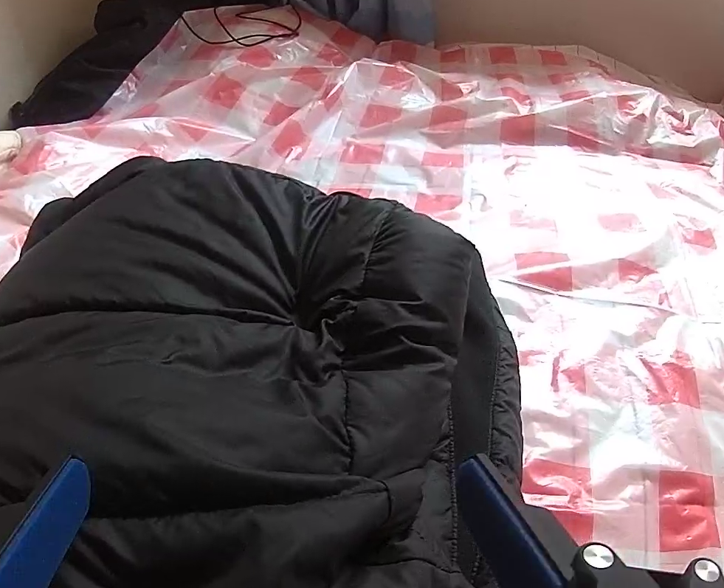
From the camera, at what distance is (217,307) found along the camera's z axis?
0.623 ft

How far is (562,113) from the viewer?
2.186 feet

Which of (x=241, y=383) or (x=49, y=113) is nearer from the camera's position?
(x=241, y=383)

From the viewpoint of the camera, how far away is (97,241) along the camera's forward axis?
0.668 ft

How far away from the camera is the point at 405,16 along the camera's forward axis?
0.829 meters

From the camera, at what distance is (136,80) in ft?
2.206

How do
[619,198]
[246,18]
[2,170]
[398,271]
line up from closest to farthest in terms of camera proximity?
1. [398,271]
2. [2,170]
3. [619,198]
4. [246,18]

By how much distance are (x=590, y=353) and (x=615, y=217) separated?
260mm

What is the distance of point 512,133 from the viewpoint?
0.653 metres

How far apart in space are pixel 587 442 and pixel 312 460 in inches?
8.90

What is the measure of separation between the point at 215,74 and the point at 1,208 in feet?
1.472

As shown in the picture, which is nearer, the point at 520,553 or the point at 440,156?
the point at 520,553

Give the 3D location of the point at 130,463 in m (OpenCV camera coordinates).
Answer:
(-0.065, 0.048, 0.110)

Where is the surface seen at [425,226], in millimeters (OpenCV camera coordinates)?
(34, -35, 238)

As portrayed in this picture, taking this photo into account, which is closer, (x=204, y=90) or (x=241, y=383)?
(x=241, y=383)

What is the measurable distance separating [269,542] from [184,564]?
0.024 m

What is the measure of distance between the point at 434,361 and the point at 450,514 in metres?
0.067

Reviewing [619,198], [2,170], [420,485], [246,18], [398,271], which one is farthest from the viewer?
[246,18]

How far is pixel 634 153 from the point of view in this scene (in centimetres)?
58.2

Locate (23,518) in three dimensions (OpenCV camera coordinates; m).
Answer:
(-0.063, 0.043, 0.061)

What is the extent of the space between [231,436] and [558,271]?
0.381 m

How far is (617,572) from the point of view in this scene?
0.198 ft

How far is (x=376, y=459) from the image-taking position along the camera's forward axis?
15.0cm
